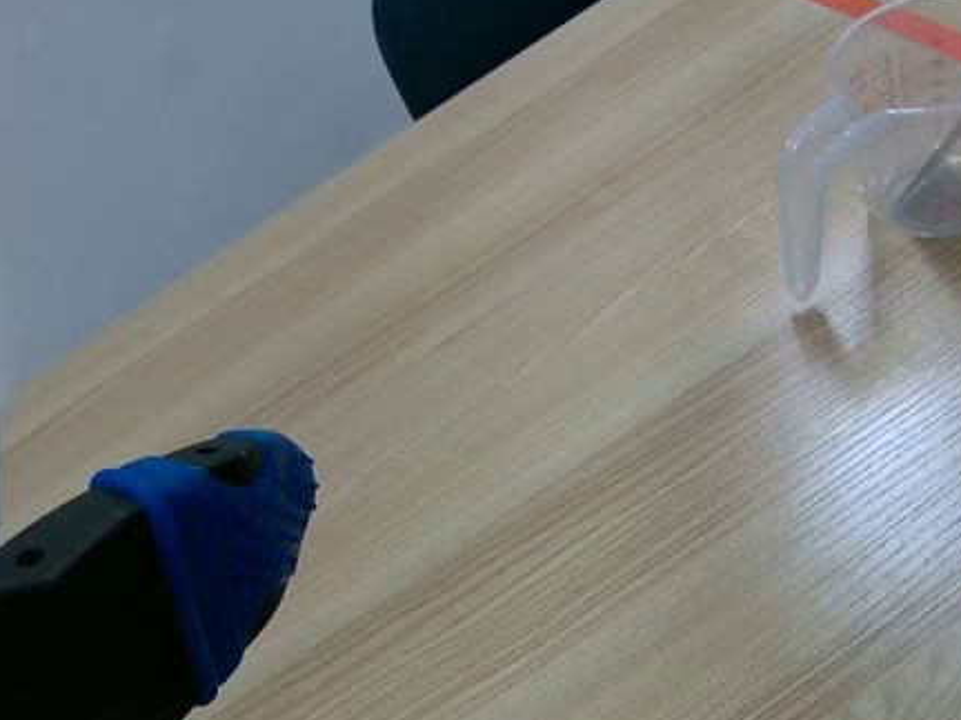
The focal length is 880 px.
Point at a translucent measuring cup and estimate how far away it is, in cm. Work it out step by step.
Location: (908, 70)
Edge pixels: (865, 18), (955, 233)
Apparent span = sqrt((955 - 865)^2 + (233 - 18)^2) = 233 px
True span: about 11.0 cm
Depth = focal length * true span / apparent span = 880 * 11.0 / 233 = 41.5 cm
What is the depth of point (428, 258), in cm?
57.0
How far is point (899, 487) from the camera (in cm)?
35.0
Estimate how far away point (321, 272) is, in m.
0.608
